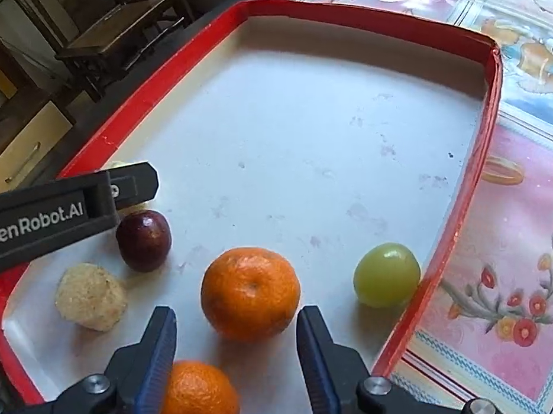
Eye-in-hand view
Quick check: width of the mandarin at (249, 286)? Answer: 3.6 centimetres
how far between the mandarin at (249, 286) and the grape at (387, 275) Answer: 4.9 centimetres
